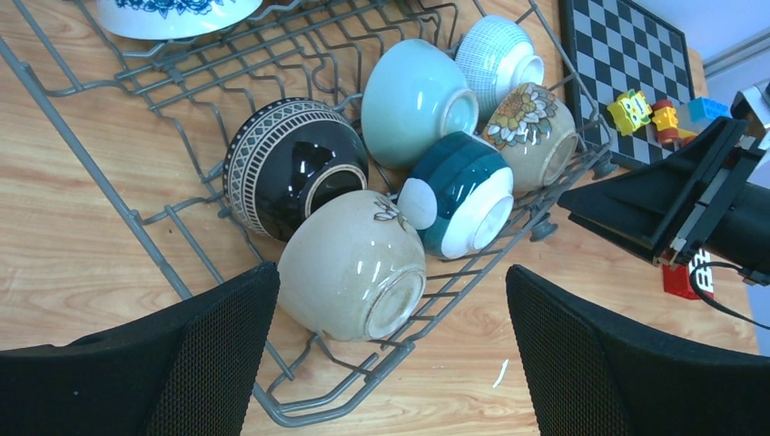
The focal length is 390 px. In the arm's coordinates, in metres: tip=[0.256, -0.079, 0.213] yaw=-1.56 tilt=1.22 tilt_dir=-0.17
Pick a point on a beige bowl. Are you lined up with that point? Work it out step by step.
Beige bowl: pixel (351, 263)
Where the gripper would land if lowered vertically: (310, 298)
Offset right in the image: about 0.019 m
Offset up in the image: about 0.021 m
Image right, in the arm's axes = (cos(yaw), sin(yaw)) = (cos(-1.56), sin(-1.56)) = (0.011, -1.000)
Image up, in the arm's axes = (-sin(yaw), cos(yaw)) = (1.000, 0.011)
Move = offset right * image right + offset up * image up = 0.019 * (0.011, -1.000) + 0.021 * (1.000, 0.011) = (0.021, -0.019) m
Target = tip + move = (0.256, -0.079) + (0.021, -0.019) = (0.277, -0.098) m
Distance to move = sqrt(0.021^2 + (-0.019)^2) = 0.028 m
Lined up (within 0.02 m)? 0.028 >= 0.02, so no
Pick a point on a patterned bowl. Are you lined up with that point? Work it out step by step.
Patterned bowl: pixel (159, 20)
Where the gripper would land if lowered vertically: (310, 298)
Offset right in the image: about -0.115 m
Offset up in the image: about 0.172 m
Image right, in the arm's axes = (cos(yaw), sin(yaw)) = (cos(-1.56), sin(-1.56)) = (0.011, -1.000)
Image up, in the arm's axes = (-sin(yaw), cos(yaw)) = (1.000, 0.011)
Move = offset right * image right + offset up * image up = -0.115 * (0.011, -1.000) + 0.172 * (1.000, 0.011) = (0.171, 0.117) m
Target = tip + move = (0.256, -0.079) + (0.171, 0.117) = (0.427, 0.038) m
Distance to move = sqrt(0.171^2 + 0.117^2) = 0.207 m
Lined up (within 0.02 m)? 0.207 >= 0.02, so no
